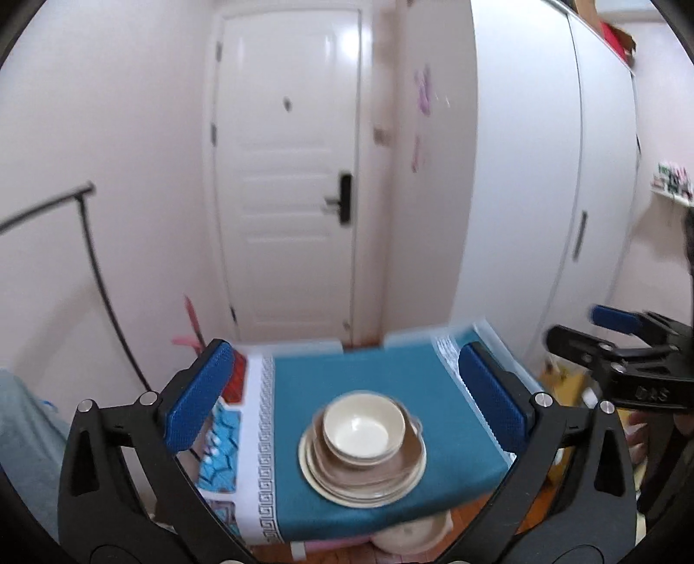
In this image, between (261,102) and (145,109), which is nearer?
(145,109)

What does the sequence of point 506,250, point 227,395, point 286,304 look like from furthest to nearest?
point 286,304
point 506,250
point 227,395

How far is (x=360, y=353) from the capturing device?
1.999ft

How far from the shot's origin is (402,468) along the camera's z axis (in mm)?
265

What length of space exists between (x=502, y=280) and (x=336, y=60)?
4.320ft

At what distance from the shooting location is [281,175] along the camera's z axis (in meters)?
1.316

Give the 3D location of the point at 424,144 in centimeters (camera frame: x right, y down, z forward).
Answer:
(29.5, -49.0, 88.3)

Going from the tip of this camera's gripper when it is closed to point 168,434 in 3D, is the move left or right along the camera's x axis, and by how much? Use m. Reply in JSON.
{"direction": "left", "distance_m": 0.056}

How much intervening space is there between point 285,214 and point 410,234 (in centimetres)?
69.3

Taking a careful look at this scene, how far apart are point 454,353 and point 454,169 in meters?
0.513

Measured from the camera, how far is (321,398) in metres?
0.492

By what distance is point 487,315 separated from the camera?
0.818 m

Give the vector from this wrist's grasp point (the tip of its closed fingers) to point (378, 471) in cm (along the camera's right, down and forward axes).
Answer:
(4.0, 20.9, 13.3)

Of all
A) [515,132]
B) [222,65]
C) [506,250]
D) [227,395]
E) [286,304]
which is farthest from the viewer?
[286,304]

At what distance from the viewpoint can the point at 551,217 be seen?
0.689 m

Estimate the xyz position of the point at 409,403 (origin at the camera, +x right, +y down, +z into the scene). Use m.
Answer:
(0.128, 0.257, 0.480)

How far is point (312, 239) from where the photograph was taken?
4.841ft

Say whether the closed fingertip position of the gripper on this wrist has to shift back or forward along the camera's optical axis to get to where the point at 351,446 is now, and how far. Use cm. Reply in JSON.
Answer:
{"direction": "forward", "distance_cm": 14.6}

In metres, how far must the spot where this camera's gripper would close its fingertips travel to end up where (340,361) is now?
0.484

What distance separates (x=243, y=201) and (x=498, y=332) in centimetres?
137.7

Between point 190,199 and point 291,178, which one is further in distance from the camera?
point 291,178

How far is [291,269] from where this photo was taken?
1.540 meters

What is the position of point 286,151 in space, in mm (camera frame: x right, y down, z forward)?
(-312, -648, 1265)

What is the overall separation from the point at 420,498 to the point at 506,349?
39.7cm

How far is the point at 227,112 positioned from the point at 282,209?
64.7cm

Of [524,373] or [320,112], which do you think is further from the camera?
[320,112]

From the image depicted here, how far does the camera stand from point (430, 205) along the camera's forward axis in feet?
2.936
